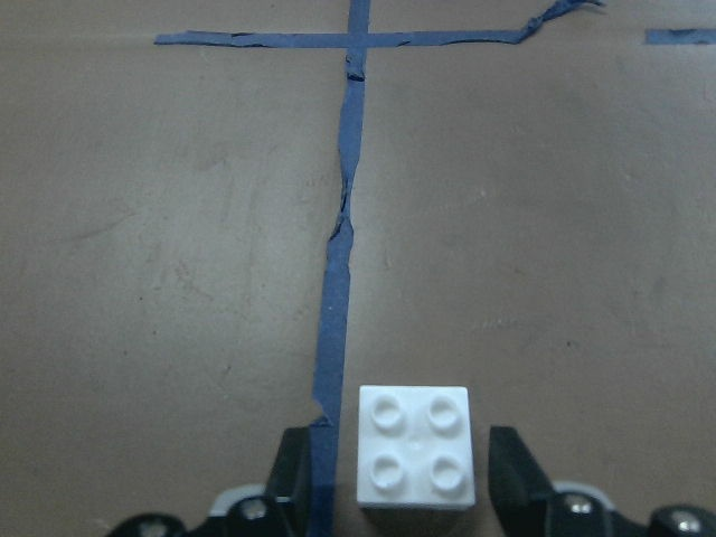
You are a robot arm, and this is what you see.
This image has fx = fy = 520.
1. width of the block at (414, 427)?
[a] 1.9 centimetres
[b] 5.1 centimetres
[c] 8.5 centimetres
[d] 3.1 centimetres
[d]
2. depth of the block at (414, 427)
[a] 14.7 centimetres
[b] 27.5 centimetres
[a]
